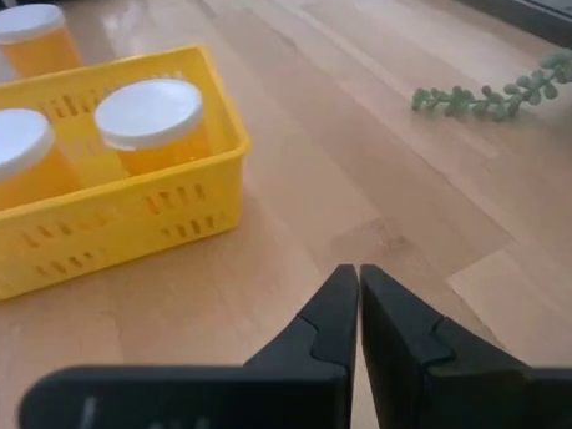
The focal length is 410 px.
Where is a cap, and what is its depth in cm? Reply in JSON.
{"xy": [150, 114], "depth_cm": 17.4}
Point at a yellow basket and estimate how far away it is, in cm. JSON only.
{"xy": [0, 253], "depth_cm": 16.6}
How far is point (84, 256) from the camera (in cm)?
18.6
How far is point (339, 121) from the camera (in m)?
0.286
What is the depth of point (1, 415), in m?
0.157
